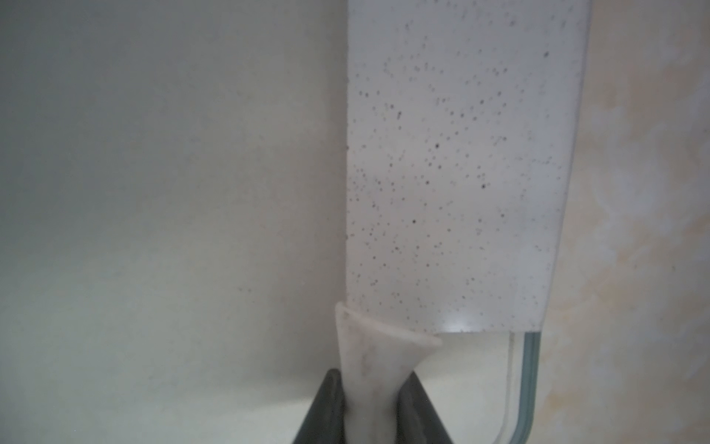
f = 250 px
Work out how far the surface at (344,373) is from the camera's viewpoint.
76 mm
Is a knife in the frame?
Yep
